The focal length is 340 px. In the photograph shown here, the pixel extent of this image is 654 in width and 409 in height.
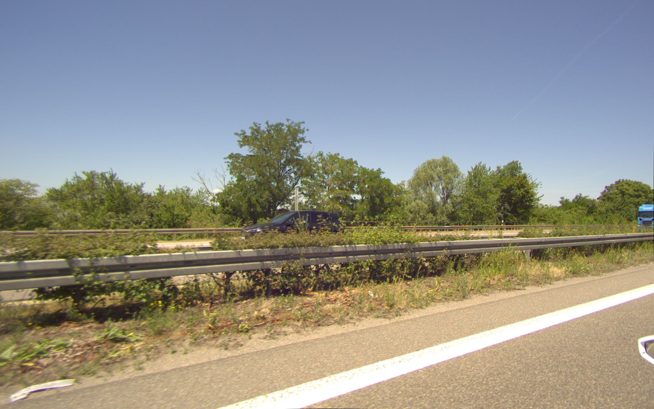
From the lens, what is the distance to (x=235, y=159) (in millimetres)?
30454

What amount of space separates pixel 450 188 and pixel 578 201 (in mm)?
39601

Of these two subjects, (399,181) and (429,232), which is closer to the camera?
(429,232)

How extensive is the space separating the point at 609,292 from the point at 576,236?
5.26 metres

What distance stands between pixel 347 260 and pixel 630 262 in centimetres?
982

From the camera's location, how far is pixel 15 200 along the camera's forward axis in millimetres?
21216

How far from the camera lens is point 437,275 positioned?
7272mm

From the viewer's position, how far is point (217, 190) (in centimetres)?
2920

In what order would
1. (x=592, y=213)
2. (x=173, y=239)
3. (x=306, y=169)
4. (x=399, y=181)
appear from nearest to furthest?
(x=173, y=239)
(x=306, y=169)
(x=399, y=181)
(x=592, y=213)

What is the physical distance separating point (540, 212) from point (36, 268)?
6382 centimetres

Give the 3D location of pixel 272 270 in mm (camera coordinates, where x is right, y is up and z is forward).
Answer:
(-916, -984, 5388)

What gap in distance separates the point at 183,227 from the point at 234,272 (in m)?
18.1

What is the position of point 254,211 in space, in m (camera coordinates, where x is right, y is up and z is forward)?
(-6.43, -0.41, 28.98)

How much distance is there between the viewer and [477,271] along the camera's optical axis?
281 inches

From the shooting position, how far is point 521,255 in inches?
365

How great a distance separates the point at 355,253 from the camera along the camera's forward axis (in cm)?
612

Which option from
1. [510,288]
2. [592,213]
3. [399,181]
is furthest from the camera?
[592,213]

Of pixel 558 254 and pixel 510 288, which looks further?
pixel 558 254

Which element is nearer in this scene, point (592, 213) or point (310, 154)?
point (310, 154)

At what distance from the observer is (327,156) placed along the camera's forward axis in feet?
132

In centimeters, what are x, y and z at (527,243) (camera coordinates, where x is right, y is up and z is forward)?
(544, -96, 920)

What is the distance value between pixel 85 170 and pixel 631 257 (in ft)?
101

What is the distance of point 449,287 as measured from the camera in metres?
6.22
